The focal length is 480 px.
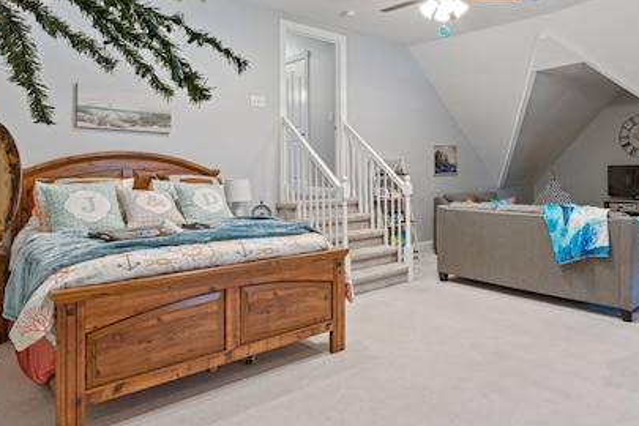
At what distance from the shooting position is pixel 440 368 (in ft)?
9.66

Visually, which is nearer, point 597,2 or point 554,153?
point 597,2

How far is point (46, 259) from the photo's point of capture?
2671 mm

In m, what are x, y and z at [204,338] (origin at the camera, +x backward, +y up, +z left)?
(-2.79, -0.67, 0.61)

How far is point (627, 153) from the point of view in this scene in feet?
26.1

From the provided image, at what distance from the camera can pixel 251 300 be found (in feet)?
9.66

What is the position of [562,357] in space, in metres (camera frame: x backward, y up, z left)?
(-3.01, -0.93, -1.58)

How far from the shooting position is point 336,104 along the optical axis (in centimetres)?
621

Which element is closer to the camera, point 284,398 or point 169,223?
point 284,398

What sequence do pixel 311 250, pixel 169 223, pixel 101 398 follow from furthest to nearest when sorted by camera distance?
1. pixel 169 223
2. pixel 311 250
3. pixel 101 398

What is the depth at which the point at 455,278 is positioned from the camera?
17.2 feet

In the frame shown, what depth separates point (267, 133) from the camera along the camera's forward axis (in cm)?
547

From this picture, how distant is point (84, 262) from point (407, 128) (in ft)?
17.3

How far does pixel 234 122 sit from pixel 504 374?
3697 mm

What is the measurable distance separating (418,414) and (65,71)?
3979mm

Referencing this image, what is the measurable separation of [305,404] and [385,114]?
4786mm

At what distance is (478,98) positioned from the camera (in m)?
6.84

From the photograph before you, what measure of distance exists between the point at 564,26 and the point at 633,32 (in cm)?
74

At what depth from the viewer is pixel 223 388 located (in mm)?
2892

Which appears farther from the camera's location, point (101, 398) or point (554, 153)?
point (554, 153)

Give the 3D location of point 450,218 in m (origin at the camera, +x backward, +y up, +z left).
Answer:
(-4.98, -0.06, -1.40)

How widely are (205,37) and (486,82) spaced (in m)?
6.52

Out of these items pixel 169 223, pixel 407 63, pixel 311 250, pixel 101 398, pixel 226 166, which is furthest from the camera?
pixel 407 63
